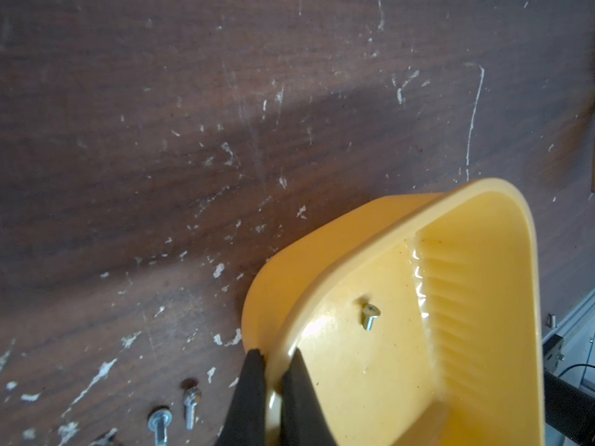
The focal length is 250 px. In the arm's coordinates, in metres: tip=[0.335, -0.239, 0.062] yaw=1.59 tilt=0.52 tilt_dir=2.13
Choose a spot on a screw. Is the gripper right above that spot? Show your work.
Screw: pixel (158, 422)
Where the gripper would land: (228, 300)
Error right in the picture ≈ -0.040 m
Error up in the picture ≈ -0.057 m
Picture right, in the arm's axes = (cos(yaw), sin(yaw)) = (cos(1.59), sin(1.59)) = (-0.019, 1.000)
Picture up, in the arm's axes = (-sin(yaw), cos(yaw)) = (-1.000, -0.019)
Move = error right × picture right + error up × picture up = -0.040 × (-0.019, 1.000) + (-0.057) × (-1.000, -0.019) = (0.058, -0.039) m
Target = tip + move = (0.335, -0.239) + (0.058, -0.039) = (0.393, -0.278) m
Distance to move = √(0.058² + (-0.039)²) = 0.070 m
Lined up (within 0.02 m)? 0.070 ≥ 0.02, so no
